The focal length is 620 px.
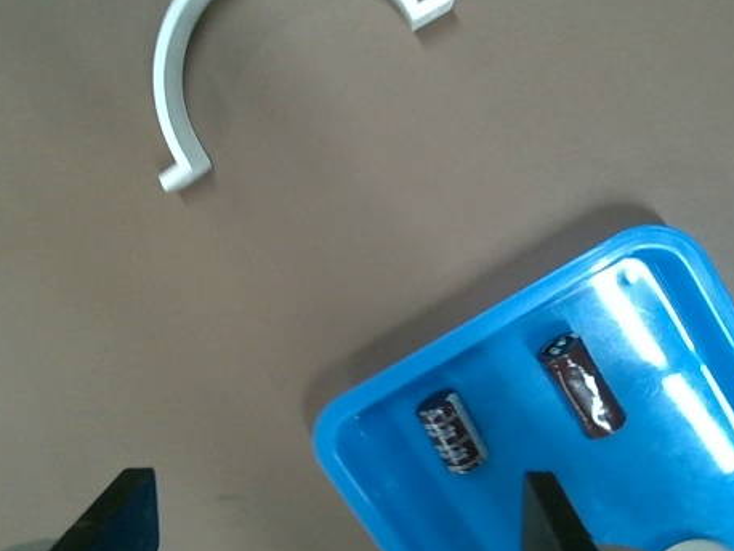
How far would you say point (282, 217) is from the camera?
394 mm

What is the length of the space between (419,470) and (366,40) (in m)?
0.28

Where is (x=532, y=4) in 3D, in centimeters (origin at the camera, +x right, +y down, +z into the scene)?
(9.5, -15.6, 35.1)

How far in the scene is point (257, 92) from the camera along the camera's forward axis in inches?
14.87

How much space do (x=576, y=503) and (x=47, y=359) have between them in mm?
377

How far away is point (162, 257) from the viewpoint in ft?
1.34

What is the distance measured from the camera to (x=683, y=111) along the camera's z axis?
1.170 ft

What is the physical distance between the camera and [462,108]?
0.37 meters

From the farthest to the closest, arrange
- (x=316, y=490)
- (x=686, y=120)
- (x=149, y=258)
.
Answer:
(x=316, y=490) → (x=149, y=258) → (x=686, y=120)

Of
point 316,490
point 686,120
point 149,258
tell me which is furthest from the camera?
point 316,490

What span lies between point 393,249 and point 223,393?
154mm

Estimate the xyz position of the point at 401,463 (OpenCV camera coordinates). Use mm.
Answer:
(24, 128, 423)

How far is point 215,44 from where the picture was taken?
14.71 inches

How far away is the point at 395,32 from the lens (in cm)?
36.2

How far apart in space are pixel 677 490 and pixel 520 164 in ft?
0.80

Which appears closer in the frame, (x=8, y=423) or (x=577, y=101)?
(x=577, y=101)

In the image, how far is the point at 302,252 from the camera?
0.40 m

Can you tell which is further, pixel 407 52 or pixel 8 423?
pixel 8 423

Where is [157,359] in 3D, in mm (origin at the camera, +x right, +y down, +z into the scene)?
(-142, 57, 426)

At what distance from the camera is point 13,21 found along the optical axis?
38.3 cm

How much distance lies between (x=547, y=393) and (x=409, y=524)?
12.9 centimetres

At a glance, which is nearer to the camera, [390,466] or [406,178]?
[406,178]

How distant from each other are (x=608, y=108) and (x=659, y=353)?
0.515 feet
